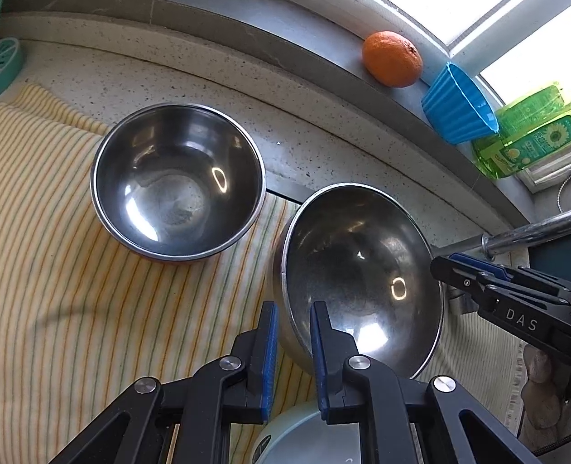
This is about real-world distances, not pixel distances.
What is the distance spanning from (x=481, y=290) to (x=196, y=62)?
1.122 feet

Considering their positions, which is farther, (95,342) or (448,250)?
(448,250)

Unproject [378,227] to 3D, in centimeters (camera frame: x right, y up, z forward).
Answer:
(7.0, 0.3, 20.2)

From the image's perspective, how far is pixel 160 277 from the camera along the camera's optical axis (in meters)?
0.181

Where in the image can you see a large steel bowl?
(362,276)

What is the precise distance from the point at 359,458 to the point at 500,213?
1.574 ft

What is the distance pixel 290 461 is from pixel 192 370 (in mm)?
95

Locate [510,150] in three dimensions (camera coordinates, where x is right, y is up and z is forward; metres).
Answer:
(0.325, 0.122, 0.295)

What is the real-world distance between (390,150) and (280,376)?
301 millimetres

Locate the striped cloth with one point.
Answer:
[50,276]

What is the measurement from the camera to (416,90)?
1.047ft

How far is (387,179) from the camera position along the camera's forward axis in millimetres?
359

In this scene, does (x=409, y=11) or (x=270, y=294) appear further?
(x=409, y=11)

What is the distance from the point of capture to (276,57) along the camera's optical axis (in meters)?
0.262

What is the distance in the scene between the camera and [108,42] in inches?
9.01

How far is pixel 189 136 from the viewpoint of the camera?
183 millimetres

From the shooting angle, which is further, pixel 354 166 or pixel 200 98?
pixel 354 166

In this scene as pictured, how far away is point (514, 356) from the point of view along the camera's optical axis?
340 mm

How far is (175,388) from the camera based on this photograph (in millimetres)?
68
